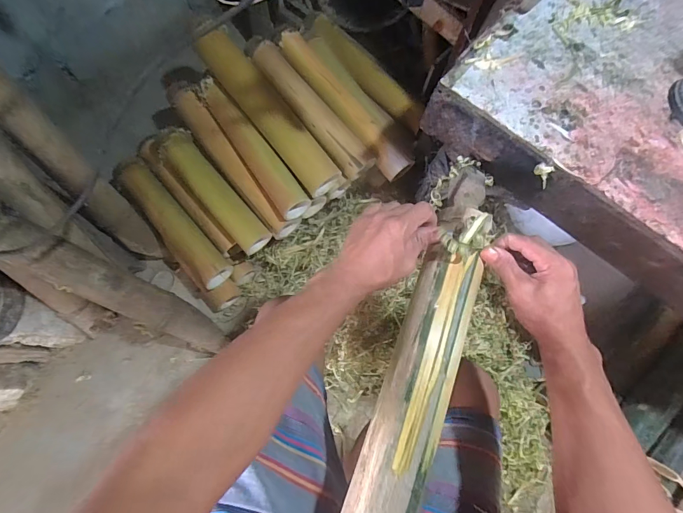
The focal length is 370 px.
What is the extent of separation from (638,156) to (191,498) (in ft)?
2.037

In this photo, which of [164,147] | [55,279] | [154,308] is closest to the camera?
[55,279]

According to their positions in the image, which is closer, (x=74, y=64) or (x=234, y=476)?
(x=234, y=476)

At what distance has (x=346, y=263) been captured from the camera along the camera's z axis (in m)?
0.395

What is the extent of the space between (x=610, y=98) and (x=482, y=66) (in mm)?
184

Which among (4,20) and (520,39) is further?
(4,20)

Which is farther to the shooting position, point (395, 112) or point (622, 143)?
point (395, 112)

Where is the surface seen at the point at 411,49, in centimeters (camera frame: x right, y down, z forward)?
(19.2, -56.5, 101.7)

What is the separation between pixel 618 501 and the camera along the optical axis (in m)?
0.285

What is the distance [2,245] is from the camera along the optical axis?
21.74 inches

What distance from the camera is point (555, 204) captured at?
552 millimetres

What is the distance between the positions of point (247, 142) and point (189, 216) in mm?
223

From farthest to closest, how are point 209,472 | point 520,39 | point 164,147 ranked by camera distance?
point 164,147
point 520,39
point 209,472

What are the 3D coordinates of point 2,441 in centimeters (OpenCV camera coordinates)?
(-69.7, 38.0, 76.6)

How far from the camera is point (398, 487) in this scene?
344 mm

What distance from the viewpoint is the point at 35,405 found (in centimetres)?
77.4

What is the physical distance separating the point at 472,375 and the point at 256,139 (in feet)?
2.049

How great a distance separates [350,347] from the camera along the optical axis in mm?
809

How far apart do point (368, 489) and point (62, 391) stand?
2.518 feet

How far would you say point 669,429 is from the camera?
774mm

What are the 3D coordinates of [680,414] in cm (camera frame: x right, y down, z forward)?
(69.0, 32.1, 75.9)

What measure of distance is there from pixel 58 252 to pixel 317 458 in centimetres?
52.4

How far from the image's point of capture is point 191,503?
236 mm
